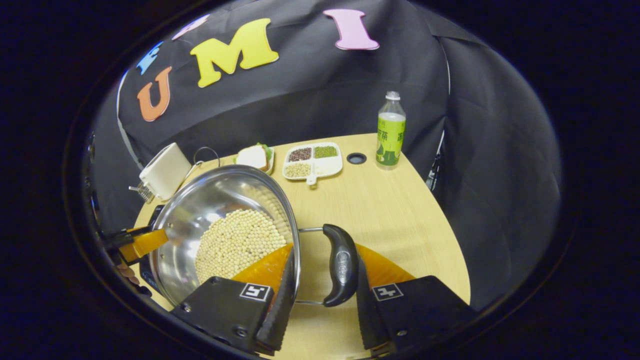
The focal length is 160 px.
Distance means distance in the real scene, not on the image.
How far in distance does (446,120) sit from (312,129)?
0.648 metres

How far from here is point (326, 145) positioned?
48.5 cm

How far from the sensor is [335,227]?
12.7 centimetres

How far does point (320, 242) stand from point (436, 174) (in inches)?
34.95

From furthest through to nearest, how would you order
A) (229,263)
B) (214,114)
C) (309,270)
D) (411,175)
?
1. (214,114)
2. (411,175)
3. (309,270)
4. (229,263)

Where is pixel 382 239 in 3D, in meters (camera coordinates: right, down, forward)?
(0.106, 0.110, 0.251)

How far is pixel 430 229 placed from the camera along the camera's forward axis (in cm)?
24.1

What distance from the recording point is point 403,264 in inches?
8.18

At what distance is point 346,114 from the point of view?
23.81 inches

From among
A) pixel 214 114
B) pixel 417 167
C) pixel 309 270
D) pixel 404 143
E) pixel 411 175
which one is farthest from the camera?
pixel 417 167

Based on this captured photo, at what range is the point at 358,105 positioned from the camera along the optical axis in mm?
574

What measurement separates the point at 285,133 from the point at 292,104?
0.145m

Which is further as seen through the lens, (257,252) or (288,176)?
(288,176)

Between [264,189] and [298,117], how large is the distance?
51.3 centimetres

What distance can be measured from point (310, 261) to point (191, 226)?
0.226m

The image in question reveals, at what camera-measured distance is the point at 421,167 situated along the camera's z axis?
795mm

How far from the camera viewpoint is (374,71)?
459 millimetres

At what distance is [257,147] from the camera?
1.631ft

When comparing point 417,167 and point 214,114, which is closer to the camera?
point 214,114

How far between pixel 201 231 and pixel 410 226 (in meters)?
0.379

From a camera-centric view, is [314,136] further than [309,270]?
Yes

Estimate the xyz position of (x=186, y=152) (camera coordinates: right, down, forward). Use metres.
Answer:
(-0.701, -0.188, 0.600)

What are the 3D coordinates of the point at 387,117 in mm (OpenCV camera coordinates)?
(138, -157, 289)
